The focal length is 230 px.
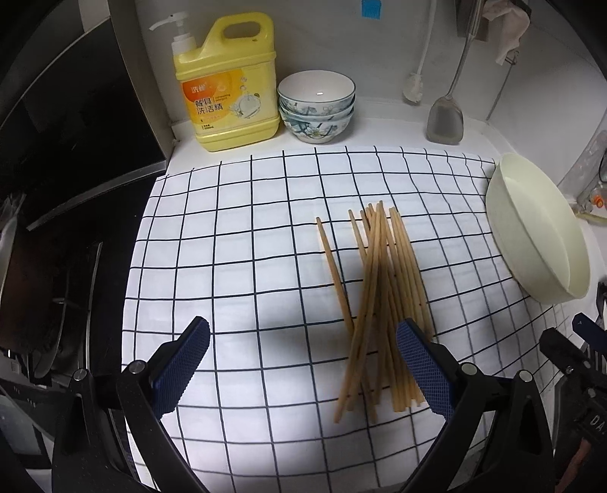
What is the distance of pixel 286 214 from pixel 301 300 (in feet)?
0.365

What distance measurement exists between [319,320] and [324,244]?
0.087m

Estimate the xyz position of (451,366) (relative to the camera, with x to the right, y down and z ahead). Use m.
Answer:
(0.055, 0.042, 0.067)

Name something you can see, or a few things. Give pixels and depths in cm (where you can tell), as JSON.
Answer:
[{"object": "dark grid", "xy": [243, 266], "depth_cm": 25.5}, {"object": "pale basin", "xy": [539, 235]}]

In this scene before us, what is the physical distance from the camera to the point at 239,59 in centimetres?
21.4

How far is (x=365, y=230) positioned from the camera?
0.276 m

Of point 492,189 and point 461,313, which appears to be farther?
point 492,189

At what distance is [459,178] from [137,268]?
51.4cm

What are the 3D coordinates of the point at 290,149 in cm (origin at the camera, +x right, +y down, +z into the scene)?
(-2.0, -15.6, 32.4)

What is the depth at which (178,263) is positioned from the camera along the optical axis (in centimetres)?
25.1

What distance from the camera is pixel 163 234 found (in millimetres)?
265

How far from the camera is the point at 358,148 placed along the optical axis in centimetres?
32.8

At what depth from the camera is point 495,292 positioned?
238mm

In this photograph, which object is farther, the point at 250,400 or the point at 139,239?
the point at 139,239

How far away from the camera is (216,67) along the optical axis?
0.701 feet

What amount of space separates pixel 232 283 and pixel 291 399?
0.448 feet

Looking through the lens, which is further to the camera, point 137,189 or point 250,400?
point 137,189

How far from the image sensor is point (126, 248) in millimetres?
269
